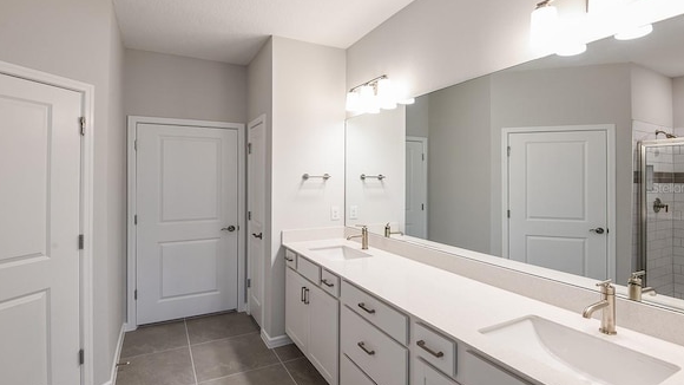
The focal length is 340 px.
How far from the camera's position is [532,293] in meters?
1.55

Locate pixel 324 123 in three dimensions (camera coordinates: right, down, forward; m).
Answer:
(-0.15, -0.60, 2.94)

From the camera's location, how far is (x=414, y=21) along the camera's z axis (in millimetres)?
2266

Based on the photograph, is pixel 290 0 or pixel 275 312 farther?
pixel 275 312

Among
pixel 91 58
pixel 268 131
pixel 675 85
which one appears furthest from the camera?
pixel 268 131

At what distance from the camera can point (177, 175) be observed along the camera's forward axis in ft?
10.7

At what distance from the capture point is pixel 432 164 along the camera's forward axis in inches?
86.2

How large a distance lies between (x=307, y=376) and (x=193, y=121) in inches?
98.9

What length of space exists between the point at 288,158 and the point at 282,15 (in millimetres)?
1063

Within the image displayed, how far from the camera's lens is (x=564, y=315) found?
1354 millimetres

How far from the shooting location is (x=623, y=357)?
3.62 feet

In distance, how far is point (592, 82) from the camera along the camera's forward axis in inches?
55.6

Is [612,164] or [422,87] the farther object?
[422,87]

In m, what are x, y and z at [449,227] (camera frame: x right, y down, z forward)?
(0.65, 0.21, 2.08)

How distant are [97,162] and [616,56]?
8.95 feet

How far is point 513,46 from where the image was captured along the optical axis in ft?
5.45

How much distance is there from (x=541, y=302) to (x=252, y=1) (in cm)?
240

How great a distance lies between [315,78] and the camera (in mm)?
2907

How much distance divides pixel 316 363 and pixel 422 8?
2.38 metres

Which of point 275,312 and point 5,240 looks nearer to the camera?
point 5,240

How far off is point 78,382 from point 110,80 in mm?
1869

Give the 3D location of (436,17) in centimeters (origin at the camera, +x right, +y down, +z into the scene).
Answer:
(58, -108, 209)

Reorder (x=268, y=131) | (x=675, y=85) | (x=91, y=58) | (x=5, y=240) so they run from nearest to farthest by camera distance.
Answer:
(x=675, y=85) → (x=5, y=240) → (x=91, y=58) → (x=268, y=131)
